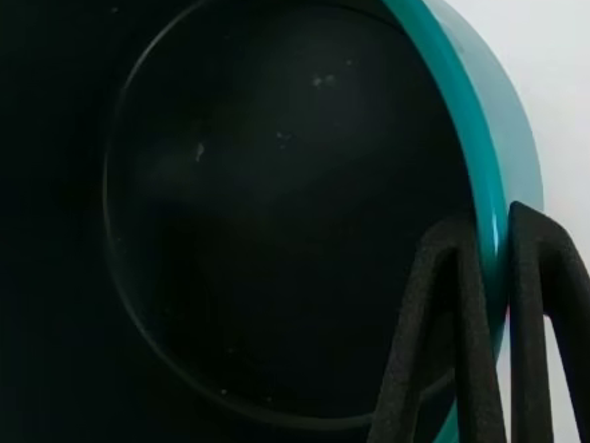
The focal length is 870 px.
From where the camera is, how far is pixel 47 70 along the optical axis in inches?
8.41

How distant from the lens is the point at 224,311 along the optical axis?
23.1 centimetres

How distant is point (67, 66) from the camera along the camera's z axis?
216 mm

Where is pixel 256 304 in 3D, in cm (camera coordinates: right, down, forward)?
(-0.9, 2.2, 22.9)

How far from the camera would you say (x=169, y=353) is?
23.3 cm

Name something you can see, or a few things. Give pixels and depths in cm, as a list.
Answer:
- dark bowl (189, 218): 23.2 cm

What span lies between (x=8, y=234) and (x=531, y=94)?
17.7cm

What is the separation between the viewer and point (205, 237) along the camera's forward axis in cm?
23.1

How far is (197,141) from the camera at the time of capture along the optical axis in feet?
0.754

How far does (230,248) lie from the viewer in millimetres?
230

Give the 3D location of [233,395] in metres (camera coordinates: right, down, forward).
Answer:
(-0.015, 0.046, 0.229)

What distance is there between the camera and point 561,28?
30.4 cm
